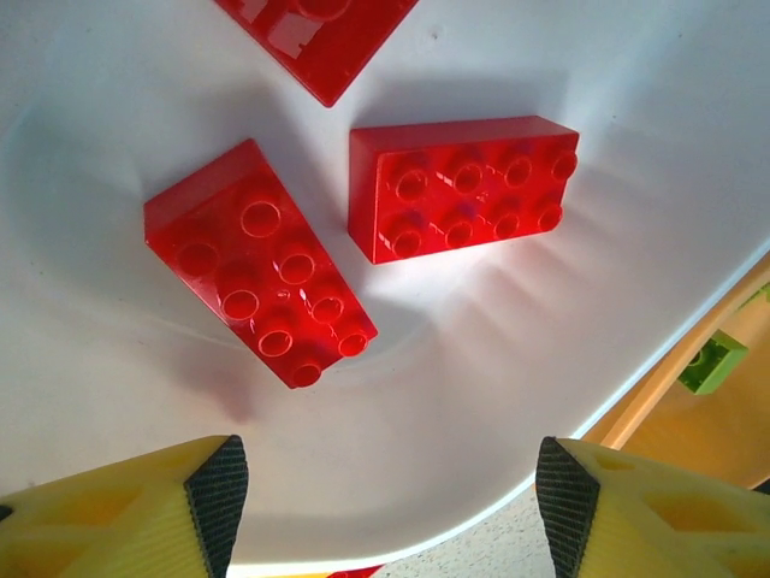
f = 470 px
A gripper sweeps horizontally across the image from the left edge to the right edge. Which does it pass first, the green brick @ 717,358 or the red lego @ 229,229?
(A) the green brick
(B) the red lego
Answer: B
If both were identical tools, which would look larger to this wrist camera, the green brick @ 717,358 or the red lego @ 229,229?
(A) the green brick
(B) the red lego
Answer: B
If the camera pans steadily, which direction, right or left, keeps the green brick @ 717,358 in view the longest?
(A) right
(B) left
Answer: A
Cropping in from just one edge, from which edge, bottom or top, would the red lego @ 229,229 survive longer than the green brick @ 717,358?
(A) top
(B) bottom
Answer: B
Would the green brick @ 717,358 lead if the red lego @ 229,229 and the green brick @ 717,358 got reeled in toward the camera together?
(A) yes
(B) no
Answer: B
